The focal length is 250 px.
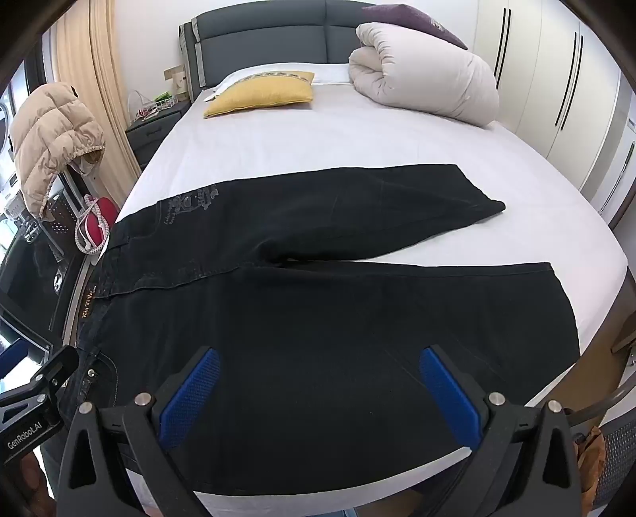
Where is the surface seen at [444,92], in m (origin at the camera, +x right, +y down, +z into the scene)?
(0.588, -0.865, 0.822)

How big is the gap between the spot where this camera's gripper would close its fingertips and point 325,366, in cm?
12.1

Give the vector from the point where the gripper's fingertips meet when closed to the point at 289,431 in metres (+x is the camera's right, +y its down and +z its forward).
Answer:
(-0.031, 0.111, 0.065)

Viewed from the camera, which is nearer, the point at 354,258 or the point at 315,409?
the point at 315,409

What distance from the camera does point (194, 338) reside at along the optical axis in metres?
0.245

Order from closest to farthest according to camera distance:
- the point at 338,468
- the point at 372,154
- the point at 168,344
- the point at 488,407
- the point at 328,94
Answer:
the point at 488,407 < the point at 338,468 < the point at 168,344 < the point at 372,154 < the point at 328,94

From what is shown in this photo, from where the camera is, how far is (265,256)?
31.1 centimetres

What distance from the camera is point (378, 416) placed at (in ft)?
0.672

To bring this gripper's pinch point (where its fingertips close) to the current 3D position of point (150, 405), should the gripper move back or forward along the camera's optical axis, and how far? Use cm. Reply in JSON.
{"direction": "back", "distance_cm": 6.0}

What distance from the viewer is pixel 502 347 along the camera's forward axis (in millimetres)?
246

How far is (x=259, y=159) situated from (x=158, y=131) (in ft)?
5.727

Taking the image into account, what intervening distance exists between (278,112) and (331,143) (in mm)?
389

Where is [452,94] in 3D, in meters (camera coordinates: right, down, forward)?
(0.636, -0.871, 0.823)

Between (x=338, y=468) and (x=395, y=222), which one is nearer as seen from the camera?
(x=338, y=468)

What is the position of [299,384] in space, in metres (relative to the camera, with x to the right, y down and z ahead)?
(-0.022, 0.109, 0.224)

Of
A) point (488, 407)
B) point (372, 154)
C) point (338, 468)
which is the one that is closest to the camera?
point (488, 407)

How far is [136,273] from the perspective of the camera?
0.287 meters

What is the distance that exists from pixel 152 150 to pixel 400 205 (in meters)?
2.183

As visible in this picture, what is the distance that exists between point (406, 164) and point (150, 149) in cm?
212.3

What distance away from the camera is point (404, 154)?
0.556 metres

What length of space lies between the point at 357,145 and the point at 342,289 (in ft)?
1.519

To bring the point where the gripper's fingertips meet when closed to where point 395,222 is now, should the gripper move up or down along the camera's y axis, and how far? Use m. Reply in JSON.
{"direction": "up", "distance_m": 0.118}

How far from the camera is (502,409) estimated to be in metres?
0.061

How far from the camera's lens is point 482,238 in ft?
1.204

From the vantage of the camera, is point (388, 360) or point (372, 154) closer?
point (388, 360)

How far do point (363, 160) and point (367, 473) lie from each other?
0.575m

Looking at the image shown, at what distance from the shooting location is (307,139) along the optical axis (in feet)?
1.960
